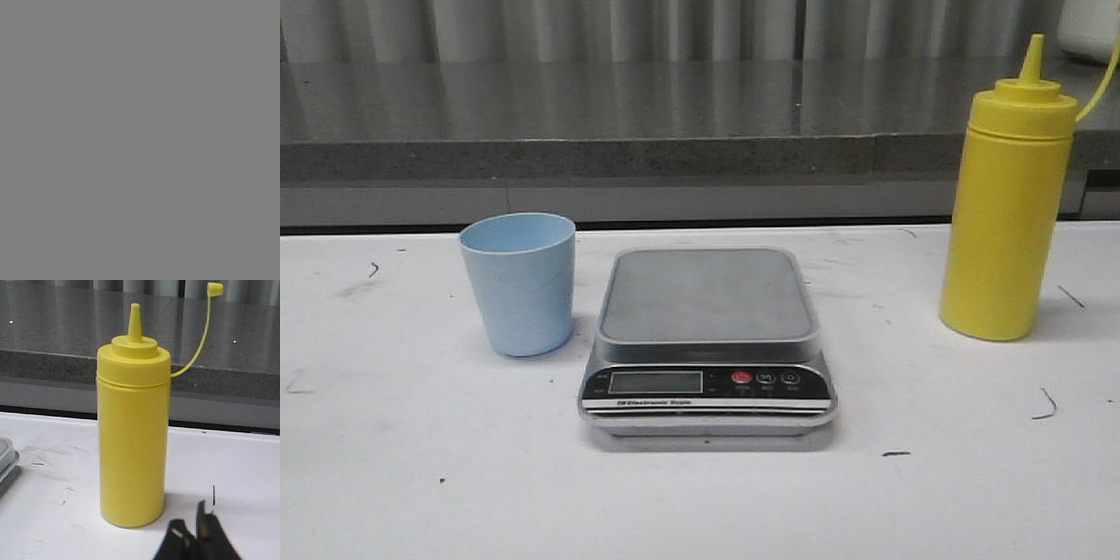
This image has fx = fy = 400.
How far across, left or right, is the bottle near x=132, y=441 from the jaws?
5.0 cm left
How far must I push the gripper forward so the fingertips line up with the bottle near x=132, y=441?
approximately 22.3 cm
